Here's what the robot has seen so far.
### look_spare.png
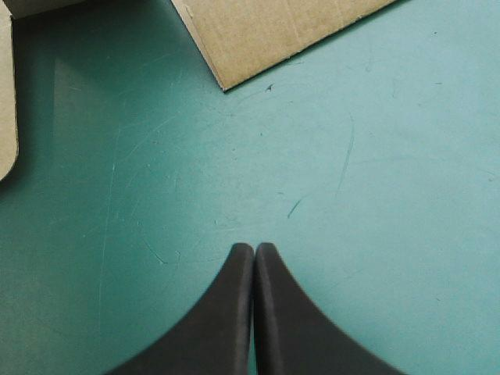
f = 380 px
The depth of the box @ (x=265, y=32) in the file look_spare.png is 239 millimetres.
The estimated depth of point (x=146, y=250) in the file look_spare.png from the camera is 221 millimetres.
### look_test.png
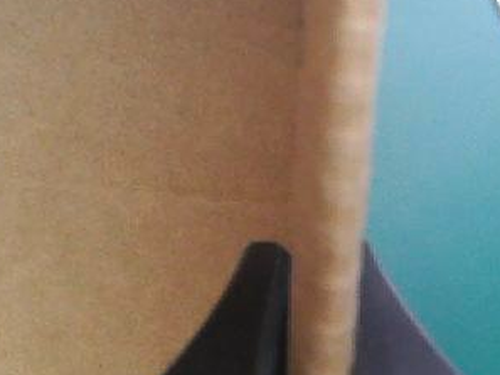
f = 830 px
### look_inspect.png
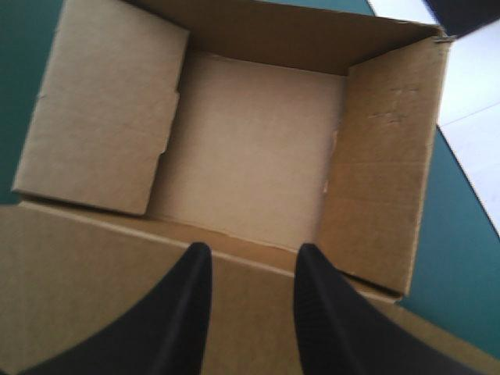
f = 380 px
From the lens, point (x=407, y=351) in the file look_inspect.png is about 67 millimetres away.
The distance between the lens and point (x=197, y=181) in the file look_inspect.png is 369 millimetres.
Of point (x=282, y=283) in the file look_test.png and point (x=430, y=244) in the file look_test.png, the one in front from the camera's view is point (x=282, y=283) in the file look_test.png.
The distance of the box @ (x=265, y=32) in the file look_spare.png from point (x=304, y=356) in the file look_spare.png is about 209 millimetres.
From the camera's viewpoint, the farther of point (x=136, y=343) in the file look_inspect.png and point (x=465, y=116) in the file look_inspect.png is point (x=465, y=116) in the file look_inspect.png.
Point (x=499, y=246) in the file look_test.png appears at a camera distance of 260 millimetres.
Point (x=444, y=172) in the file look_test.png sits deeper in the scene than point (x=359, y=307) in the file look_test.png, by 155 millimetres.
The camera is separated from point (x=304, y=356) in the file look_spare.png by 64 millimetres.
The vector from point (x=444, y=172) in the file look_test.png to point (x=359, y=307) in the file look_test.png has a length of 163 millimetres.
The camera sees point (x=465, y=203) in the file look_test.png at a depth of 257 millimetres.
